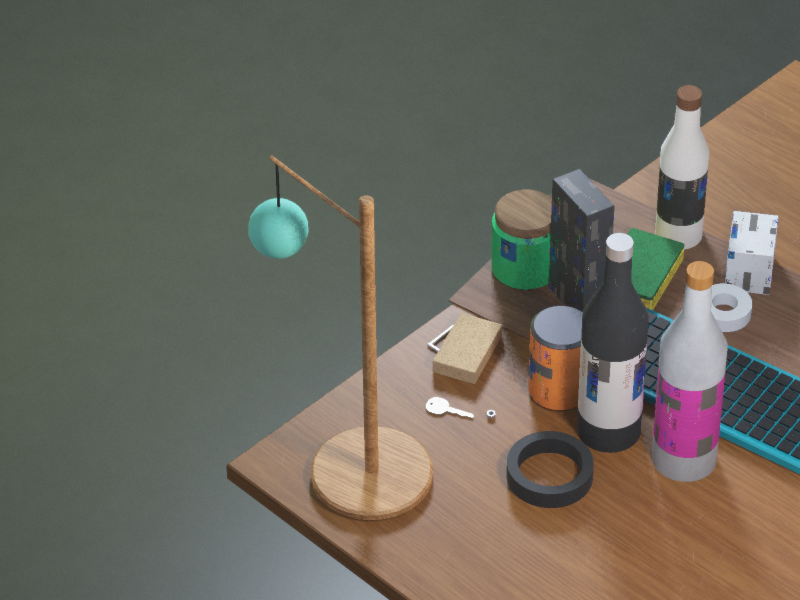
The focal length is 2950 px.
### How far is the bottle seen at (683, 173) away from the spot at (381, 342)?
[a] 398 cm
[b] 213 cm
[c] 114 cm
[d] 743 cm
c

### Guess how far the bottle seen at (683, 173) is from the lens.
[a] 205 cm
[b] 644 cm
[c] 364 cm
c

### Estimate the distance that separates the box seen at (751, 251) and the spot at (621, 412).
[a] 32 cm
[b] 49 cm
a

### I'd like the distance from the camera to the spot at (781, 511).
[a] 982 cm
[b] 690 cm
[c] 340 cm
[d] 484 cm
c

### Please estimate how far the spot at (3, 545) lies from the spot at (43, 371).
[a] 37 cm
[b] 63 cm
a

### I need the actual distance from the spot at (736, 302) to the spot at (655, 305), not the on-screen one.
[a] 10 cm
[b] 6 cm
a

